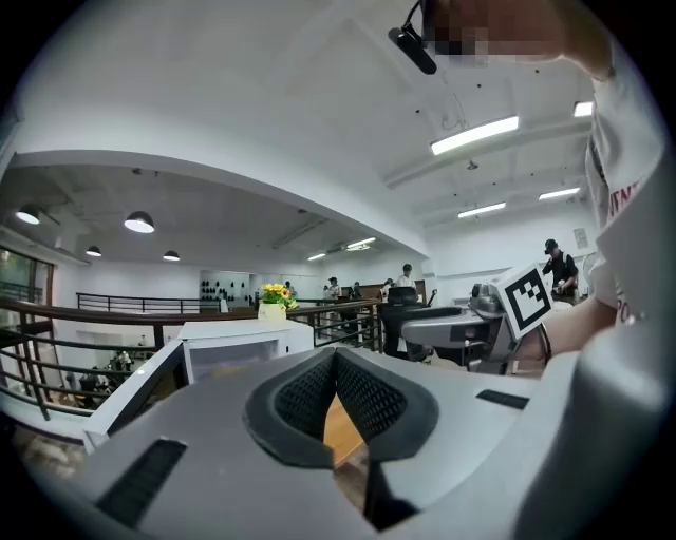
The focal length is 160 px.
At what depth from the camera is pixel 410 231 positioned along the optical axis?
12.231 feet

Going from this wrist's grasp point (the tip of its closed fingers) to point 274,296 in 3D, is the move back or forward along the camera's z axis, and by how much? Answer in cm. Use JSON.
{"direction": "forward", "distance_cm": 52.1}

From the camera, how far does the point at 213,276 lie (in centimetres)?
463.8

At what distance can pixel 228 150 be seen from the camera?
1.061 meters

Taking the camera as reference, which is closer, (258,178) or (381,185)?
(258,178)

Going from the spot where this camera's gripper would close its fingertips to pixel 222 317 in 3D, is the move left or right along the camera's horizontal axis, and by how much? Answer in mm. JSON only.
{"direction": "left", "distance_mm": 796}

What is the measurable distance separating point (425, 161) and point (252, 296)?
654.3cm

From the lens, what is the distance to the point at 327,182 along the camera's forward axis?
190.2cm

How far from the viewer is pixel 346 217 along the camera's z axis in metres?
2.102

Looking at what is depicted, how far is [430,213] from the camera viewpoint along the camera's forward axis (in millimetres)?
4010

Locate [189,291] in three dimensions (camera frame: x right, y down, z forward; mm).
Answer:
(-4696, 697, 4002)

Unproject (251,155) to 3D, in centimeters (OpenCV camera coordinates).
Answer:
(-80.6, -109.1, 121.8)

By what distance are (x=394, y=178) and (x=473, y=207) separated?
7.953ft

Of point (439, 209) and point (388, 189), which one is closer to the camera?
point (388, 189)

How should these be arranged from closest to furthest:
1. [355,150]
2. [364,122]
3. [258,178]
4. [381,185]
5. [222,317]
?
[222,317], [258,178], [364,122], [355,150], [381,185]

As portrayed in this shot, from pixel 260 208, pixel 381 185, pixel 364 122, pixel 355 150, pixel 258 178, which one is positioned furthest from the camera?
pixel 260 208

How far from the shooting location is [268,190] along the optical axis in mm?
1398

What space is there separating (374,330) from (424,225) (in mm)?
3874

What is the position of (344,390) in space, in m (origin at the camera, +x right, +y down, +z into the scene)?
(0.005, 0.080, 0.090)

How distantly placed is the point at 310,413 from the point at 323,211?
6.588 feet

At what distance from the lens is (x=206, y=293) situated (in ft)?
14.532

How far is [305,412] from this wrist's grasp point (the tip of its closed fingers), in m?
0.054

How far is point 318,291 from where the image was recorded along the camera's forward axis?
5.733 meters

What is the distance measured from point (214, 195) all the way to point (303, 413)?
13.084 feet

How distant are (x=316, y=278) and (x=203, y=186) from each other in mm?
4407

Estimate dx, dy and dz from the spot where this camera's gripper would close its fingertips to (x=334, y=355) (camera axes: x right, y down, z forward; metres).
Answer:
(-0.010, 0.004, -0.011)

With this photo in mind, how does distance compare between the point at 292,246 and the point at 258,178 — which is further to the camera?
the point at 292,246
